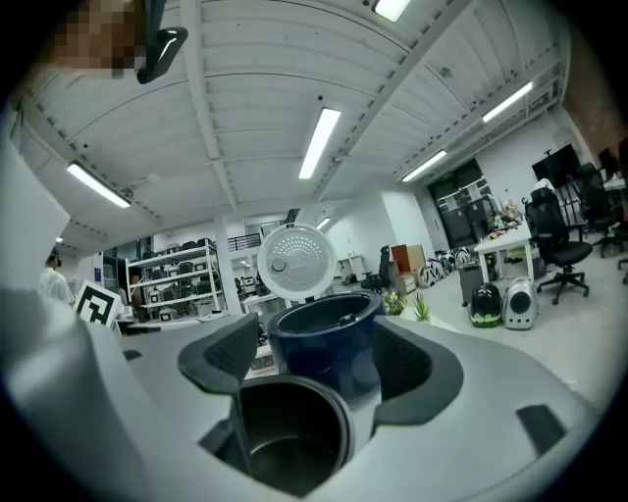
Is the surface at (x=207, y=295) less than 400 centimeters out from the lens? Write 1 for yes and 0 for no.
1

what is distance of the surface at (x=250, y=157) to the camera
186 centimeters

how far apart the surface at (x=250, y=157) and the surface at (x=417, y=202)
421 centimeters

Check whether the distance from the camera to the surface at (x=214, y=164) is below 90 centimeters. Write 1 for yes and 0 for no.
0

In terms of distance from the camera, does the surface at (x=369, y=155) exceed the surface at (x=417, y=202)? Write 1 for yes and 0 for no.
0

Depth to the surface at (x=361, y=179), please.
346 centimeters

